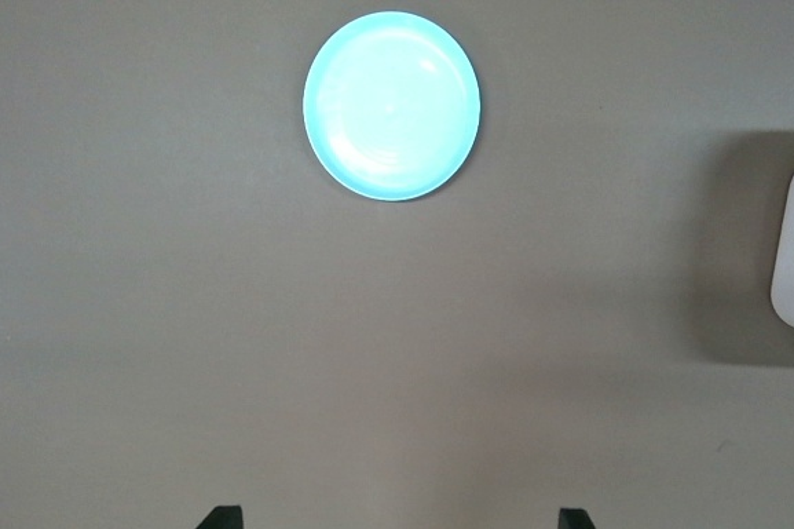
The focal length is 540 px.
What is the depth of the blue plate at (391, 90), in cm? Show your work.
Actual size ≈ 18.5 cm
Edge pixels: (303, 106), (479, 106)
Size in the image = 479 - 303 = 176 px
Distance from the camera = focal length · actual size / size in the image = 540 · 18.5 / 176 = 56.8 cm
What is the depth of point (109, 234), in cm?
61.4
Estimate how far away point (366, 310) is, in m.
0.624
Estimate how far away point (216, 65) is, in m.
0.568
